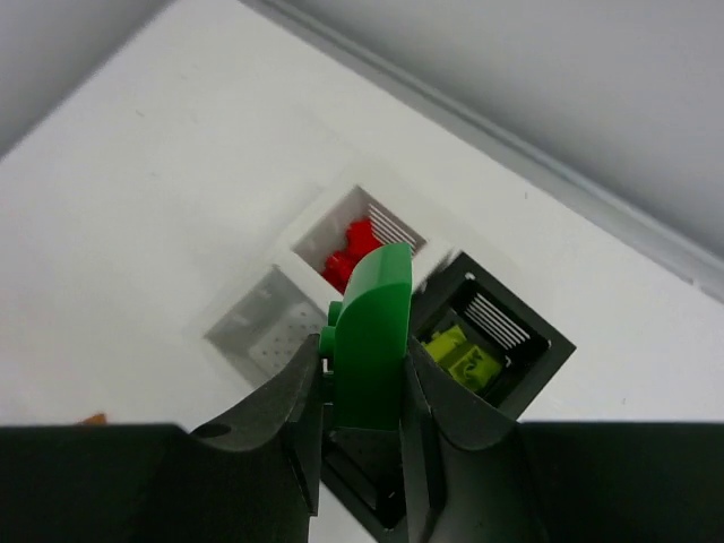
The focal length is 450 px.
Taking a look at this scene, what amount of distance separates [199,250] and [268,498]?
0.461 meters

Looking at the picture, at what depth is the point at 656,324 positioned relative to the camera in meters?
0.444

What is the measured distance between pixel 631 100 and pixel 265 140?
37.9 cm

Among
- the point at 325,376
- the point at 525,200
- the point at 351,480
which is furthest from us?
the point at 525,200

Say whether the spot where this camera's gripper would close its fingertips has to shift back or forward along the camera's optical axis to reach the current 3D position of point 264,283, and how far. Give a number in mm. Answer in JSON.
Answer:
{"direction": "forward", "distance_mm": 192}

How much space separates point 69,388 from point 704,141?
64.6cm

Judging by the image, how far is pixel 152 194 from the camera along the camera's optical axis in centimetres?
50.3

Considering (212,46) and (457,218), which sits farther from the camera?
(212,46)

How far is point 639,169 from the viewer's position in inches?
18.01

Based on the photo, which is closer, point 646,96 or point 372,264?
point 372,264

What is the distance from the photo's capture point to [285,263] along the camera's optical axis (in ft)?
1.106

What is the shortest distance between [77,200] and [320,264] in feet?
1.037

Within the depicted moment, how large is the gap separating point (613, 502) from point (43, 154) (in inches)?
25.95

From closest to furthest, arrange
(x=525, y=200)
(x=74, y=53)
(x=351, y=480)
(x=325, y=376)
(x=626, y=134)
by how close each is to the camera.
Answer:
(x=325, y=376), (x=351, y=480), (x=626, y=134), (x=525, y=200), (x=74, y=53)

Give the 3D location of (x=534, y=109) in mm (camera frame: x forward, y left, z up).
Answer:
(483, -179, 183)

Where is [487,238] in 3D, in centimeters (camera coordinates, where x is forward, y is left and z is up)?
(47.5, -12.5, 4.2)

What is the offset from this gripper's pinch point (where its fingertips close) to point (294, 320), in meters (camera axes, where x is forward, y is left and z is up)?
(0.283, 0.070, -0.021)

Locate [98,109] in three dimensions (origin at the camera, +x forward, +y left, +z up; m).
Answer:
(0.540, 0.333, 0.206)

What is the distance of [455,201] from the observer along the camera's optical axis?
488 millimetres

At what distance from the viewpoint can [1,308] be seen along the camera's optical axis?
0.471m

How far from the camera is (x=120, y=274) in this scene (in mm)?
477

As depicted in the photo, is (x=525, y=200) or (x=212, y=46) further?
(x=212, y=46)

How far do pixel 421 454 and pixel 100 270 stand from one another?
503 mm

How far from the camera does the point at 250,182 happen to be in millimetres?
503

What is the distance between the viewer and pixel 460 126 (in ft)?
1.718

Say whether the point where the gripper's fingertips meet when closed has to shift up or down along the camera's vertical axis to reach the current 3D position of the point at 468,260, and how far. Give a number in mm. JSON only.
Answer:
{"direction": "up", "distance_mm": 34}

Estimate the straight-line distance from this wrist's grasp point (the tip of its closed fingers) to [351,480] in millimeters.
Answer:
225
